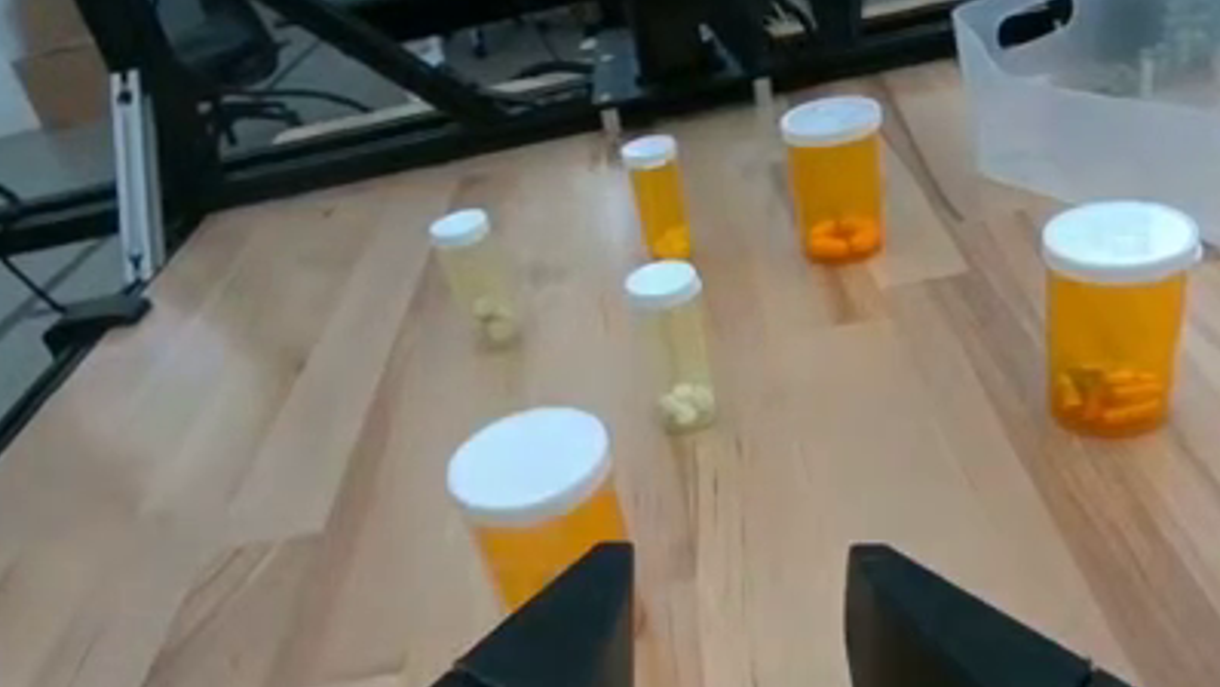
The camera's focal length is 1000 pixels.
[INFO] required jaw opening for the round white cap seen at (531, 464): 4.5 cm
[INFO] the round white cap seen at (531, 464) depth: 26.5 cm
